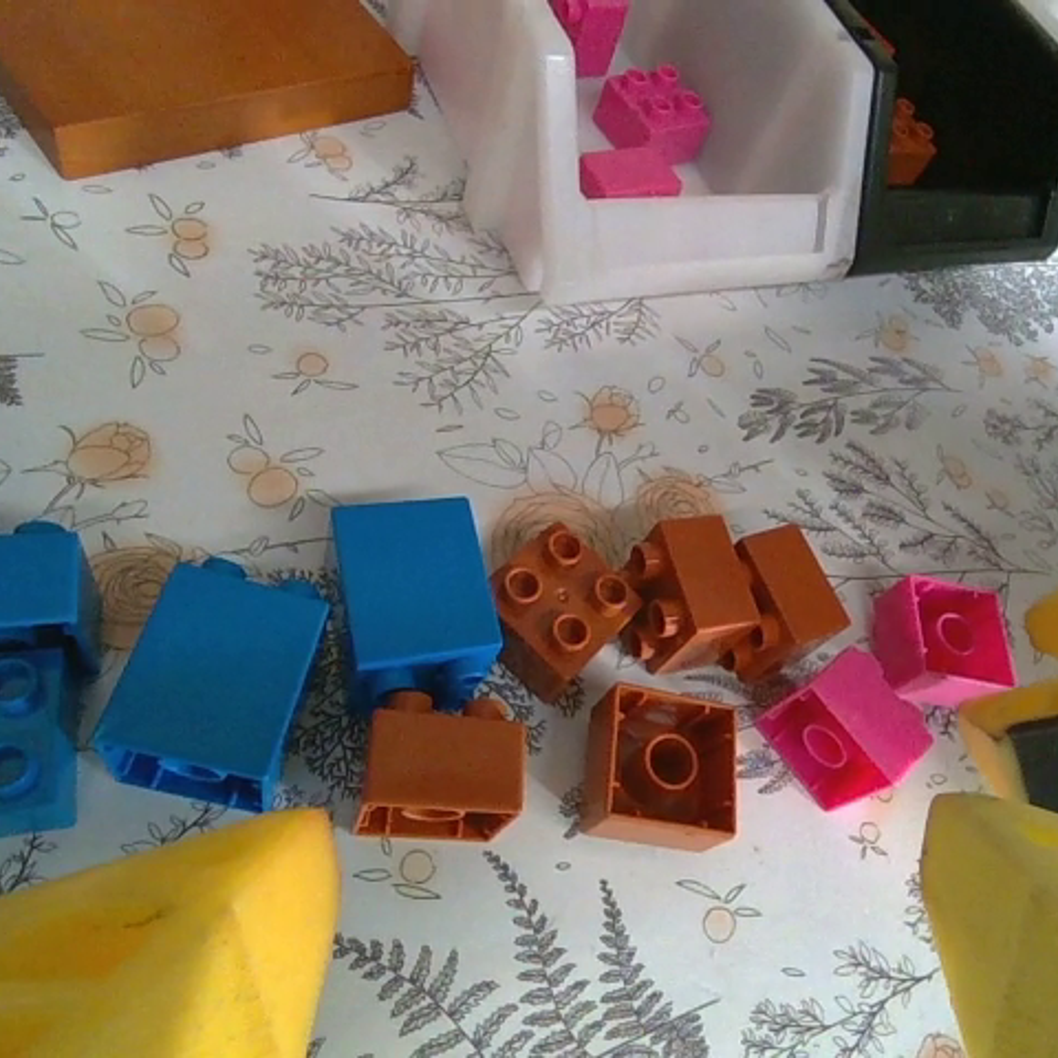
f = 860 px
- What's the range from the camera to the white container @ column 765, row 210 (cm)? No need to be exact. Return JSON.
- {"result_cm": 28}
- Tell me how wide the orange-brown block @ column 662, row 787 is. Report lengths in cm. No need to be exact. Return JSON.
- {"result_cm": 3}
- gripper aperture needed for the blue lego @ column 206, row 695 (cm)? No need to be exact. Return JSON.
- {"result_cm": 3}
